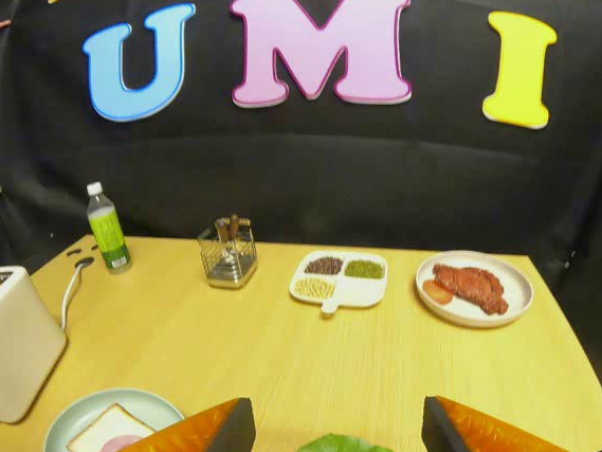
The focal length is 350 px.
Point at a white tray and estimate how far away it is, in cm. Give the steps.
Location: (357, 293)
Opposite edges: (292, 278), (385, 288)
Size in the image = √((385 − 292)² + (288 − 278)²) = 94 px
Actual size ≈ 16.1 cm
Distance = focal length × actual size ÷ size in the image = 350 × 16.1 ÷ 94 = 59.9 cm
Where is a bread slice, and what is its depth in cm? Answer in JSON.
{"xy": [116, 422], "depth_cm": 28.3}
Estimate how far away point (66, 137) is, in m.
0.667
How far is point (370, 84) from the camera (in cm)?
59.5
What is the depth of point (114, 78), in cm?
58.3
